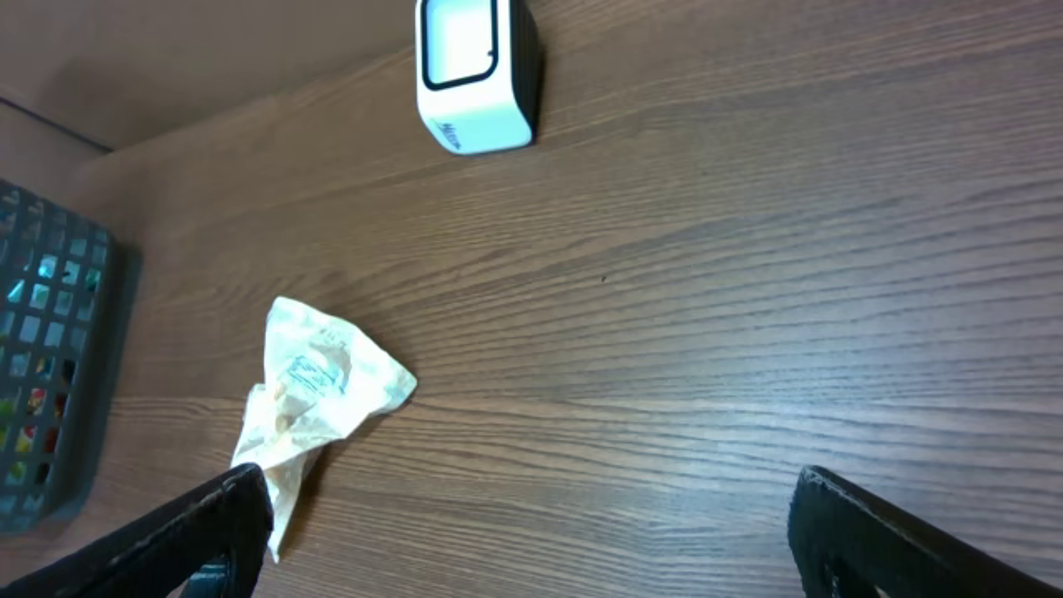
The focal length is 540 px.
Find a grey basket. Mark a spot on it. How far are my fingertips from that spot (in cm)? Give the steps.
Where the fingertips would meet: at (525, 494), depth ≈ 9.5 cm
Grey basket: at (60, 259), depth ≈ 57.2 cm
Ahead = object depth − fingertip depth = 57.2 − 9.5 = 47.7 cm
Right of the fingertips ≈ -50.0 cm
Down from the fingertips ≈ -7.4 cm
Distance = √(ahead² + right² + down²) = √(47.7² + (-50.0)² + (-7.4)²) = 69.5 cm
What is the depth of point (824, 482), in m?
0.085
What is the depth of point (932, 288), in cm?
29.6
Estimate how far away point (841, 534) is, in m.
0.080
